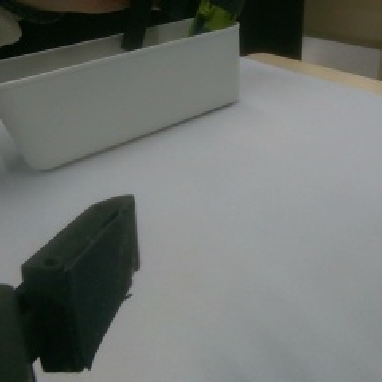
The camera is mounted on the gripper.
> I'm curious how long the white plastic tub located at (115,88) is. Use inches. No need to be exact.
It measures roughly 10 in.
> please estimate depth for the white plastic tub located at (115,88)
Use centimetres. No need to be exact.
35 cm or so.
